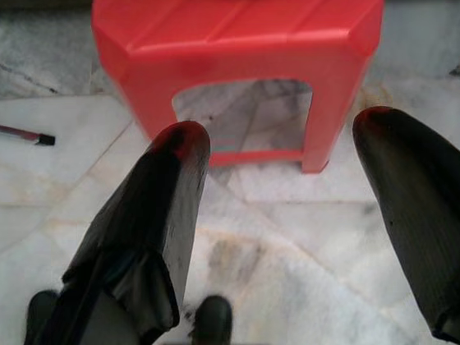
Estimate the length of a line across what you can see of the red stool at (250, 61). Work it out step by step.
Actual size ~ 24.3 cm
Endpoints: (101, 61), (367, 61)
Size in pixels = 367 - 101 = 266 px
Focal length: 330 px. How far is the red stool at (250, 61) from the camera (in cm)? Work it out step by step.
Depth = focal length * actual size / size in pixels = 330 * 24.3 / 266 = 30.1 cm
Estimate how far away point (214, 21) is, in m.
0.276
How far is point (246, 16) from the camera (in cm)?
27.4
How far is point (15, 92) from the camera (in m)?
0.781
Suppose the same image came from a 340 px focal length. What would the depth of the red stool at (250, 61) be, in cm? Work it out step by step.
Depth = focal length * actual size / size in pixels = 340 * 24.3 / 266 = 31.1 cm
